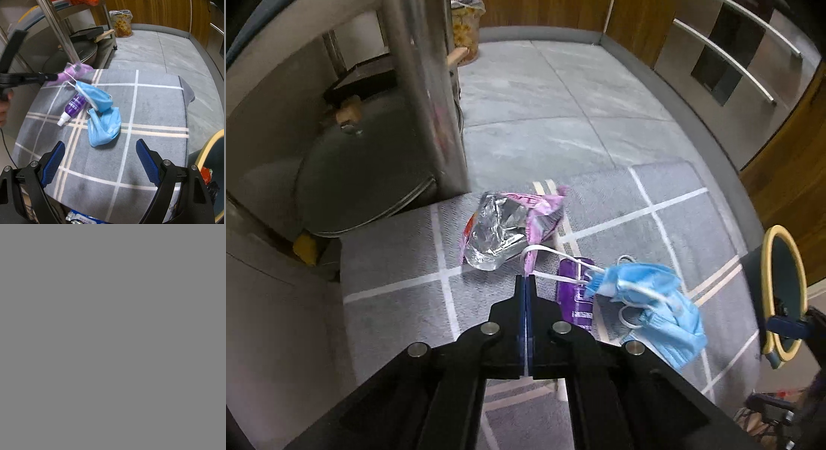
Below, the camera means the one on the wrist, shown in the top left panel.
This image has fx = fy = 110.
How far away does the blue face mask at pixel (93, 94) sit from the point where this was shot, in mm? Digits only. 218
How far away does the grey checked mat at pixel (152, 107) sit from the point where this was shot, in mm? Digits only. 229
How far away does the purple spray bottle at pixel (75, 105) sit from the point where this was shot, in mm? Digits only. 260
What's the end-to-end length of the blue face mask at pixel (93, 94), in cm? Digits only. 9
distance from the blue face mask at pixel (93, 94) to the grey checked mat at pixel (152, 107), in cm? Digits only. 14
